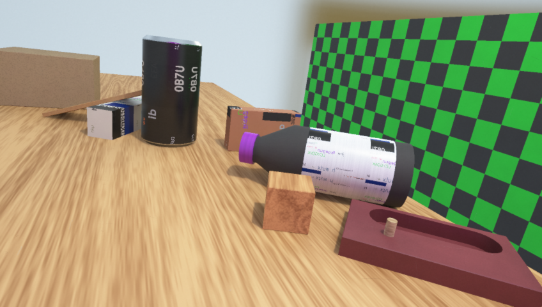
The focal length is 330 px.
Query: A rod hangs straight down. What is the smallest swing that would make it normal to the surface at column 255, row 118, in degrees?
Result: 90 degrees
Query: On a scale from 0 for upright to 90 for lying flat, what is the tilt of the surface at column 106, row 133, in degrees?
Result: 0 degrees
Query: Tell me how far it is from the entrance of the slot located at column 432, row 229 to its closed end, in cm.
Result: 1.1 centimetres
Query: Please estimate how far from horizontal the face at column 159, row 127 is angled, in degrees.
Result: 90 degrees
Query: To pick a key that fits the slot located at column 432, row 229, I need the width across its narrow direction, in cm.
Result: 3.0 centimetres
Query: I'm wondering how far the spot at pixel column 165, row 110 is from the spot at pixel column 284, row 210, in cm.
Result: 20.8 centimetres
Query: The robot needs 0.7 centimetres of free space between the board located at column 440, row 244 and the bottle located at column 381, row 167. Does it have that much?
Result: Yes
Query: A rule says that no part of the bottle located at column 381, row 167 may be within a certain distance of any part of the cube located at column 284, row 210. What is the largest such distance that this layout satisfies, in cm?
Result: 2.7 centimetres
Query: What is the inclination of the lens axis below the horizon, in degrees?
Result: 17 degrees
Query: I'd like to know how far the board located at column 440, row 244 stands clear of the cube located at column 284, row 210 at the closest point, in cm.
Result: 2.4 centimetres
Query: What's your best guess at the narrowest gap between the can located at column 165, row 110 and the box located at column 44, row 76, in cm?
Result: 15.5 centimetres
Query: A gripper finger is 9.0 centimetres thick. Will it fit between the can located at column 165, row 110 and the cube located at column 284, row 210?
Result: Yes
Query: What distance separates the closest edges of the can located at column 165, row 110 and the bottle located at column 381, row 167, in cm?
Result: 9.2 centimetres
